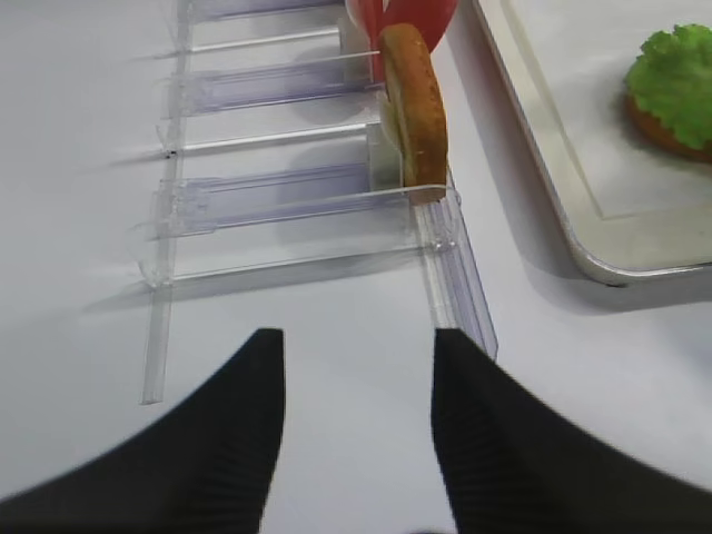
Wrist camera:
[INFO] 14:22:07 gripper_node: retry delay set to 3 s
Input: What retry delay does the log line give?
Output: 3 s
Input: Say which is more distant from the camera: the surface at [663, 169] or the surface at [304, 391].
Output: The surface at [663, 169]
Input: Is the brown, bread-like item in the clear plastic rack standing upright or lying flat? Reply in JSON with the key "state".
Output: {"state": "upright"}
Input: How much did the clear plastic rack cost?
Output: Can't tell from the photo.
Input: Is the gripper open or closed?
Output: The gripper is open.
